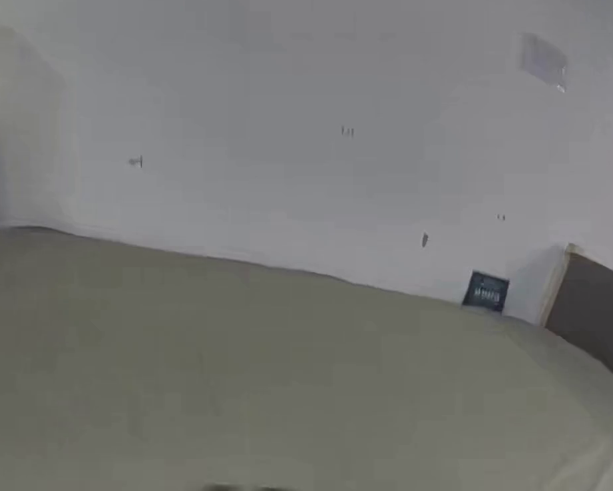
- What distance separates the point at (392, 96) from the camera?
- Roughly 115.8 cm from the viewpoint.
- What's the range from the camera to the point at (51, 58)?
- 102.4 cm or so.
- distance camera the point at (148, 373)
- Somewhere near 47.4 cm.
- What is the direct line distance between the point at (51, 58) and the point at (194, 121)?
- Roughly 58.6 cm in a straight line.
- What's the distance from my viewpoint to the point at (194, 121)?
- The camera is 112.6 cm from the point at (194, 121).
